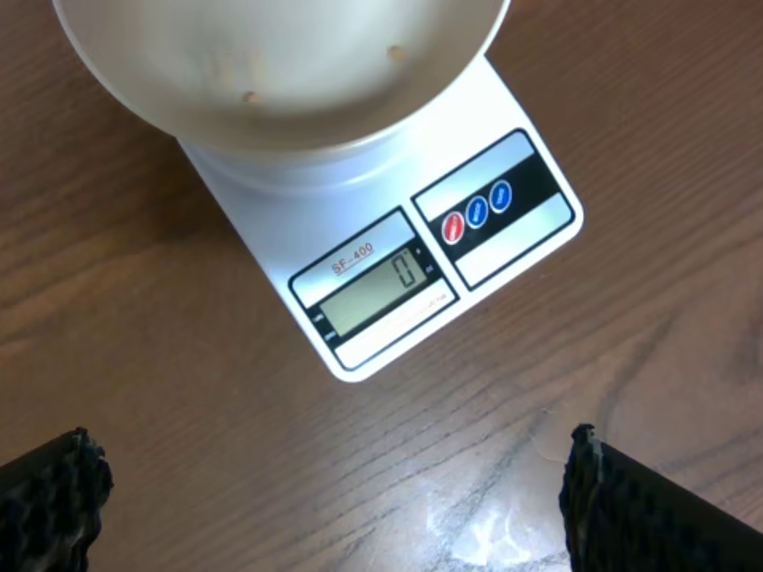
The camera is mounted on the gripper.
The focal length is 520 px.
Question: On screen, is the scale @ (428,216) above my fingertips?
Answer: yes

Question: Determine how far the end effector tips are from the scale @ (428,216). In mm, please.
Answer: 178 mm

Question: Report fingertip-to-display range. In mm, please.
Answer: 165 mm

